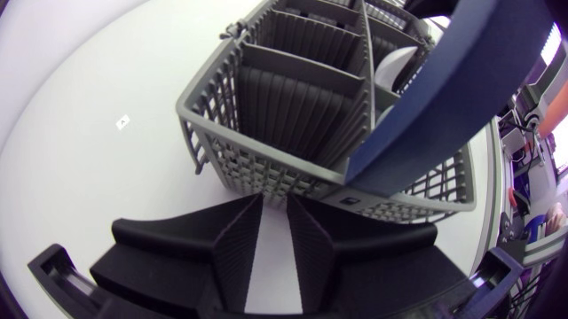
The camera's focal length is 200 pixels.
The difference in camera distance, pixel (114, 51) minus pixel (169, 136), is 6.2 cm.
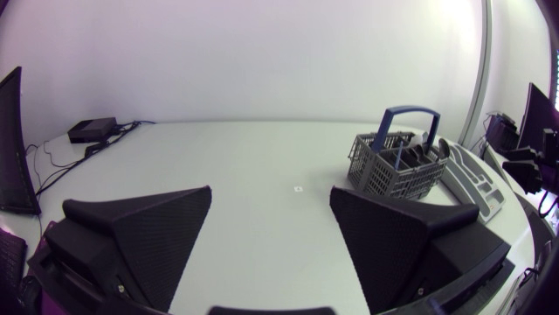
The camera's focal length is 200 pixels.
The difference in camera distance, pixel (309, 15) minus pixel (127, 163), is 11.9 cm.
